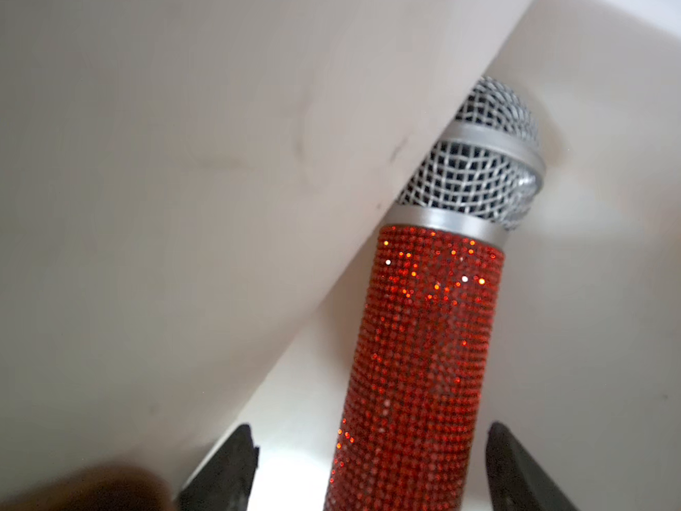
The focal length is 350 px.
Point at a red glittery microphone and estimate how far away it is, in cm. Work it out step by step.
Pixel: (425, 366)
Edges: (365, 307), (490, 338)
Apparent size = sqrt((490 - 365)^2 + (338 - 307)^2) = 129 px
Real size: about 3.6 cm
Distance = focal length * real size / apparent size = 350 * 3.6 / 129 = 9.8 cm
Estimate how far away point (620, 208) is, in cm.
13.1
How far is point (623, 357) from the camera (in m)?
0.125
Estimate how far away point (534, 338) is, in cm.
13.1
